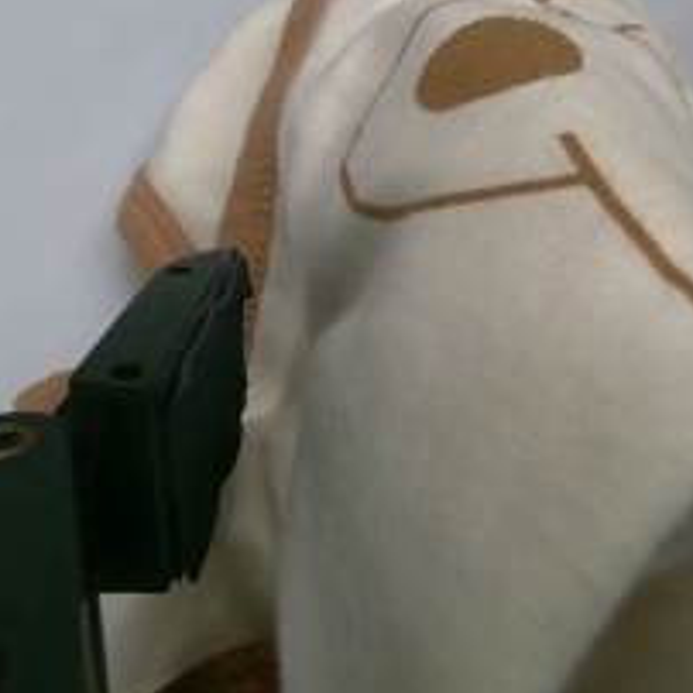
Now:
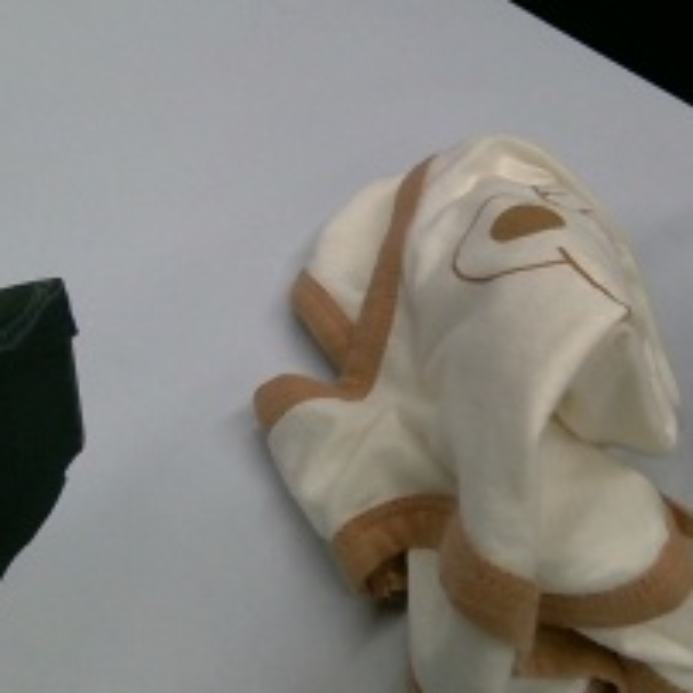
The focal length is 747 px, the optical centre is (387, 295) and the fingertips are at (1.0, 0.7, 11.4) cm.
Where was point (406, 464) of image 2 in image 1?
[264, 581]
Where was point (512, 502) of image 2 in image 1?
out of view
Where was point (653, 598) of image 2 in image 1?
out of view
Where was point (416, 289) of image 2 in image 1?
[293, 207]
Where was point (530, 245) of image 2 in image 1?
[493, 122]
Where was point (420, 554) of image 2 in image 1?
out of view
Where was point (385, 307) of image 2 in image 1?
[254, 232]
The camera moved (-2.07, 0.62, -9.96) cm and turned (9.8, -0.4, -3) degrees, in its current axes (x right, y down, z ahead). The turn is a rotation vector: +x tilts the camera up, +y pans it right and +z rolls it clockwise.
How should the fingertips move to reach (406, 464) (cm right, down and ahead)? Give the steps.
Match in image 1: (264, 581)
Lens distortion: small
With the camera's turn undone = (264, 581) rotated by (-9.8, 0.4, 3) degrees = (239, 731)
Parallax in y = 731 − 464 = 267 px
Pixels from centre = 731 − 295 = 436 px
Depth = (focal length × move down − pixels from centre × move ahead) ÷ parallax = (747 × 0.62 − 436 × (-9.96)) ÷ 267 = (463.14 − (-4342.56)) ÷ 267 = 4805.7 ÷ 267 = 18.0 cm
Right of the camera = (x − centre x) × depth ÷ focal length = (406 − 387) × 18.0 ÷ 747 = 0.5 cm
Down from the camera = (y − centre y) × depth ÷ focal length = (464 − 295) × 18.0 ÷ 747 = 4.1 cm
Offset = (right, down, depth) − fingertips = (0.5, 4.1, 18.0) − (1.0, 0.7, 11.4) = (-0.5, 3.4, 6.6) cm
Between the fingers? no
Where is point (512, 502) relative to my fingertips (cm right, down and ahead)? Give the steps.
Match in image 1: out of view, so can't triangulate
Depth ≈ 13.9 cm
Right of the camera = (x − centre x) × depth ÷ focal length = (512 − 387) × 13.9 ÷ 747 = 2.3 cm
Down from the camera = (y − centre y) × depth ÷ focal length = (502 − 295) × 13.9 ÷ 747 = 3.9 cm
Offset = (right, down, depth) − fingertips = (2.3, 3.9, 13.9) − (1.0, 0.7, 11.4) = (1.3, 3.2, 2.5) cm
Between the fingers? no
